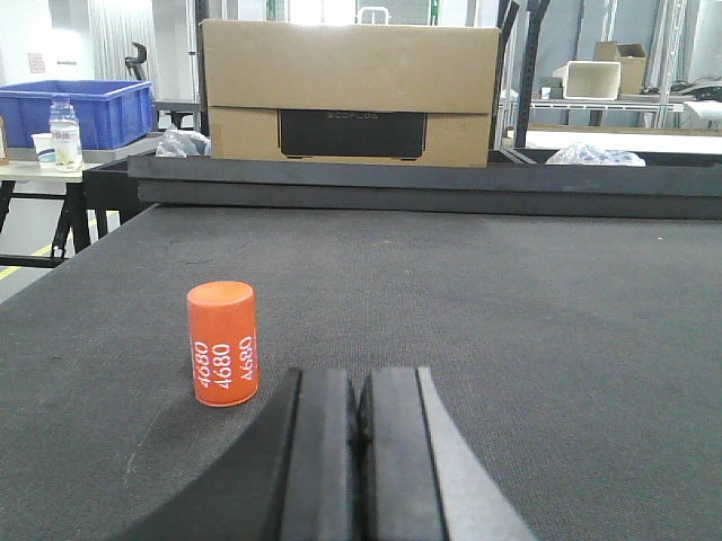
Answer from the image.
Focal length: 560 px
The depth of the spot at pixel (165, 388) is 421 millimetres.
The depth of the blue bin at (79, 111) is 1460 millimetres.
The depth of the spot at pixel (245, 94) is 882 millimetres.
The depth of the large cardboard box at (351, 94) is 884 millimetres.
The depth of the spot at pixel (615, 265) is 698 millimetres.
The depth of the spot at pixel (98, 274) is 652 millimetres.
